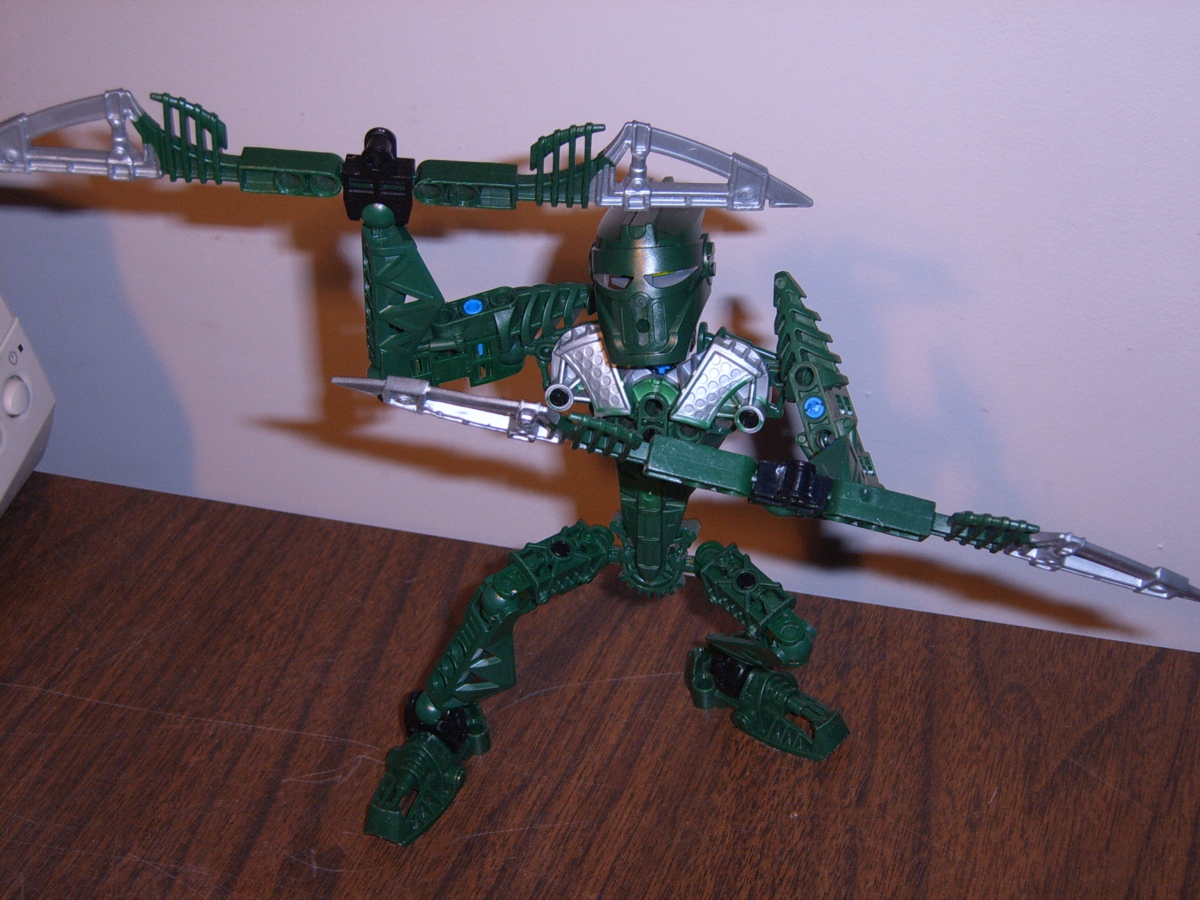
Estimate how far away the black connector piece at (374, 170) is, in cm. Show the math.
Edge pixels: (394, 135), (395, 223)
Real span ≈ 2.1 cm
Apparent span = sqrt((395 - 394)^2 + (223 - 135)^2) = 88 px
Focal length ≈ 1900 px
Depth = focal length * real span / apparent span = 1900 * 2.1 / 88 = 45.3 cm
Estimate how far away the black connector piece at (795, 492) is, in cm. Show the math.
Edge pixels: (754, 476), (829, 495)
Real span ≈ 1.7 cm
Apparent span = sqrt((829 - 754)^2 + (495 - 476)^2) = 77 px
Depth = focal length * real span / apparent span = 1900 * 1.7 / 77 = 41.9 cm
